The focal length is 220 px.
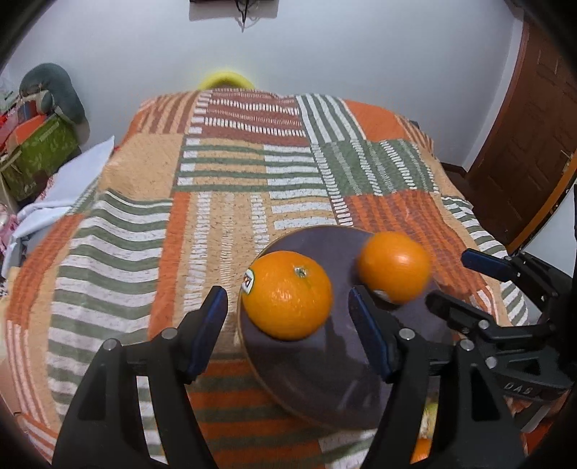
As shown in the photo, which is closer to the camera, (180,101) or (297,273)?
(297,273)

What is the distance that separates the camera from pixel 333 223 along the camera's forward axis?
25.9cm

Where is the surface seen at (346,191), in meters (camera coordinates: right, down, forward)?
(0.078, -0.057, 0.293)

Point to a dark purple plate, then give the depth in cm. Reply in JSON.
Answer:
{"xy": [310, 368], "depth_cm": 13.6}

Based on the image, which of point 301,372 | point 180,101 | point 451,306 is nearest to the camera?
point 451,306

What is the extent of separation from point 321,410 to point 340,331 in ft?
0.224

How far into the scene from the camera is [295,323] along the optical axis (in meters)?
0.129

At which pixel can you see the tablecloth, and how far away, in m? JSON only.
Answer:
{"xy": [234, 173], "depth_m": 0.280}

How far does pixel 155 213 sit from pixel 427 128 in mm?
1757

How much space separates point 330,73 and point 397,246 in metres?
1.172

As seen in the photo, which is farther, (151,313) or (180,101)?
(180,101)

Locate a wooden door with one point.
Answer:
(523, 144)

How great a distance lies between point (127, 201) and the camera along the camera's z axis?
213 millimetres

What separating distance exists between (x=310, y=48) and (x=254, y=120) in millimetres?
881

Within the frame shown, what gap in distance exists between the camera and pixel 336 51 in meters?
0.840

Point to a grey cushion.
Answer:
[51, 90]

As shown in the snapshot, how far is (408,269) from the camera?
151mm

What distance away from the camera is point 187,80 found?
2.727ft

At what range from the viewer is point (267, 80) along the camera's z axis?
0.937 metres

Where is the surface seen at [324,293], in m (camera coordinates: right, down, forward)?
(0.023, 0.040, 0.141)

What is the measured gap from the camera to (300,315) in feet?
0.422
